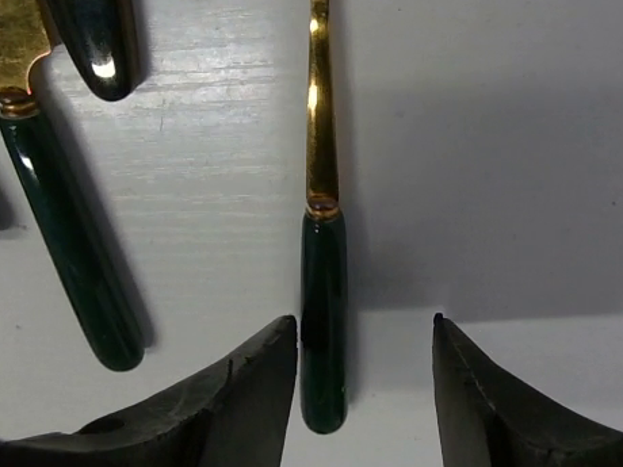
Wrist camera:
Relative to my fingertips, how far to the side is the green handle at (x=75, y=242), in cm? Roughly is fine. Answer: Close to 7 centimetres left.
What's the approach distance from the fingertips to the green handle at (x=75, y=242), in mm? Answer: 9 millimetres ahead.
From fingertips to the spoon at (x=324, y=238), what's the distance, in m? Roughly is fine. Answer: It measures 0.03 metres.
